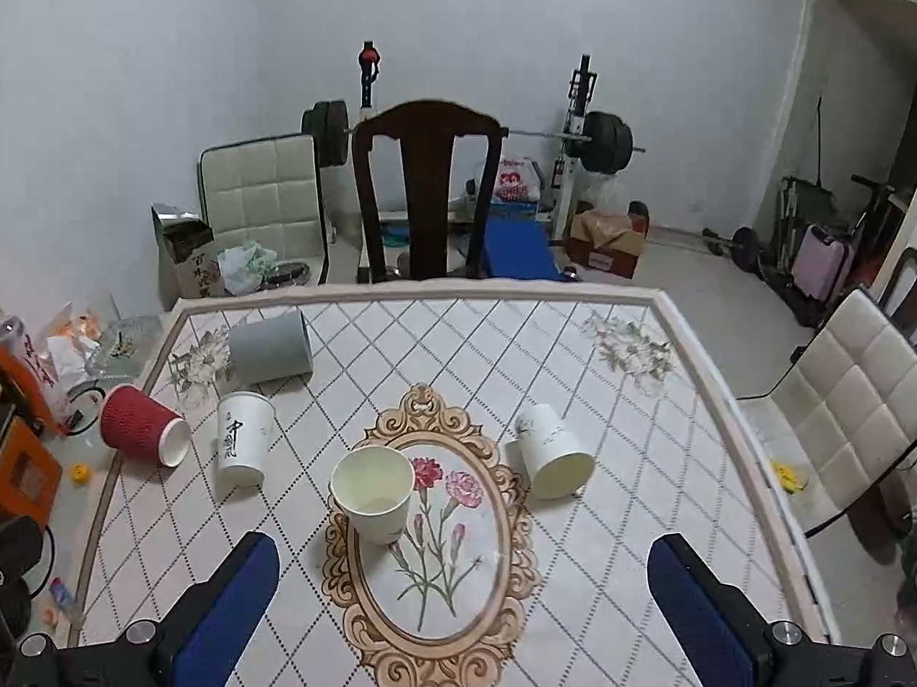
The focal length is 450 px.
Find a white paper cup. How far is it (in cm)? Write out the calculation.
Location: (376, 493)
Edge pixels: (330, 487), (410, 500)
Size in pixels = sqrt((410 - 330)**2 + (500 - 487)**2) = 81 px
Physical size ~ 7.2 cm
Distance from the camera = focal length * physical size / size in pixels = 450 * 7.2 / 81 = 40.0 cm
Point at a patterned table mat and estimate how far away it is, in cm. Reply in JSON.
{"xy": [596, 569], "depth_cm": 42.8}
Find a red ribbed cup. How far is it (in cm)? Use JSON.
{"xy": [142, 426], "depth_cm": 42.9}
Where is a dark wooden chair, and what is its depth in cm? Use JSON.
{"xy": [426, 193], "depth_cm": 118.1}
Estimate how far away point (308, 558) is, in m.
0.418
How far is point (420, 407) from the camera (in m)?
0.557
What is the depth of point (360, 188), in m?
1.124
